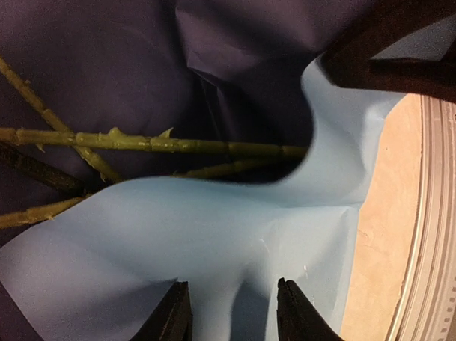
- Estimate the straight-line distance from the gripper tips to the stems at (x=140, y=141). Measure in centimeters.
= 6.9
- how far sideways is the paper at (x=216, y=236) from the tool tip
Measure in centimeters.
= left: 0.7
- Question for the scene: gripper goes 3.3 centimetres ahead in its facing direction — is the paper at (x=216, y=236) still beyond it? Answer yes or no.
= no
- Please report the up or down distance, in the wrist camera image, between the gripper's pointing line and the paper at (x=216, y=236). Measure in centimeters.
= up: 1.7
